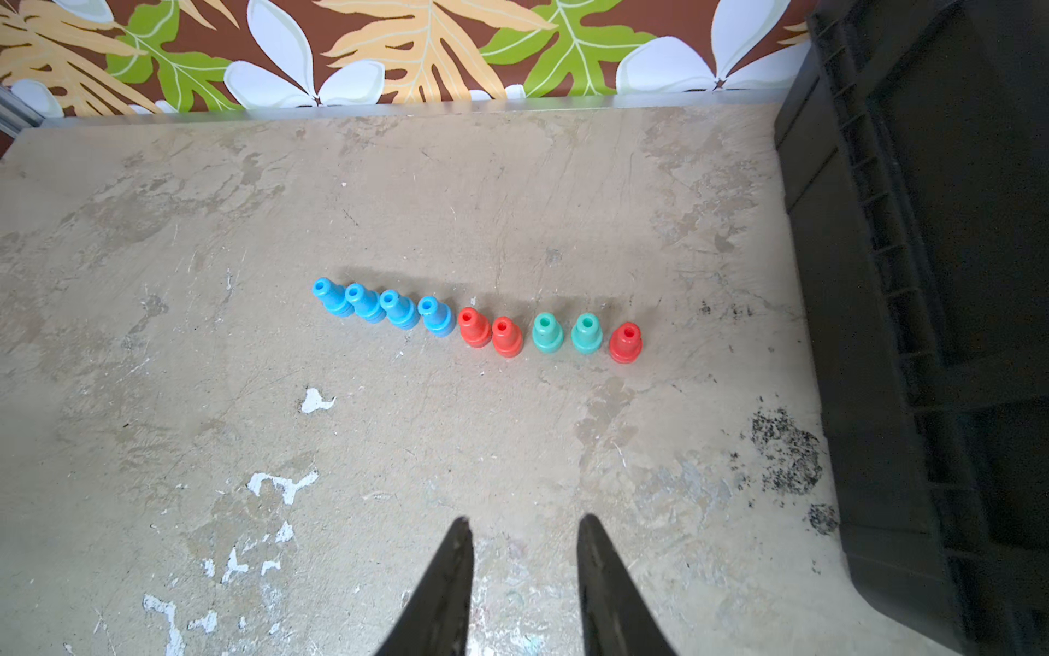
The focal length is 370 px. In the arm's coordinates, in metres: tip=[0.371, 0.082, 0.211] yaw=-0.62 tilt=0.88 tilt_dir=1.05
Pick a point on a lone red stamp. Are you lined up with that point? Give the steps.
Lone red stamp: pixel (624, 343)
Spot straight below the gripper: (554, 513)
Gap right in the image ≈ 0.056 m
Gap up in the image ≈ 0.110 m
Image right, in the arm's axes = (cos(yaw), sin(yaw)) = (cos(-0.62), sin(-0.62)) = (0.814, -0.581)
Image up, in the arm's axes = (-sin(yaw), cos(yaw)) = (0.581, 0.814)
Move = gap right * image right + gap up * image up = 0.056 * (0.814, -0.581) + 0.110 * (0.581, 0.814) = (0.109, 0.057) m
Target = tip + move = (0.371, 0.082) + (0.109, 0.057) = (0.480, 0.139) m
Length of the move = sqrt(0.109^2 + 0.057^2) = 0.123 m
Lined up (within 0.02 m)? 0.123 >= 0.02, so no
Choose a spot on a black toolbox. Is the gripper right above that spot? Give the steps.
Black toolbox: pixel (919, 283)
Spot straight below the gripper: (554, 513)
Gap right in the image ≈ 0.196 m
Gap up in the image ≈ 0.106 m
Image right, in the arm's axes = (cos(yaw), sin(yaw)) = (cos(-0.62), sin(-0.62)) = (0.814, -0.581)
Image up, in the arm's axes = (-sin(yaw), cos(yaw)) = (0.581, 0.814)
Move = gap right * image right + gap up * image up = 0.196 * (0.814, -0.581) + 0.106 * (0.581, 0.814) = (0.221, -0.028) m
Target = tip + move = (0.371, 0.082) + (0.221, -0.028) = (0.592, 0.054) m
Length of the move = sqrt(0.221^2 + (-0.028)^2) = 0.223 m
Lined up (within 0.02 m)? 0.223 >= 0.02, so no
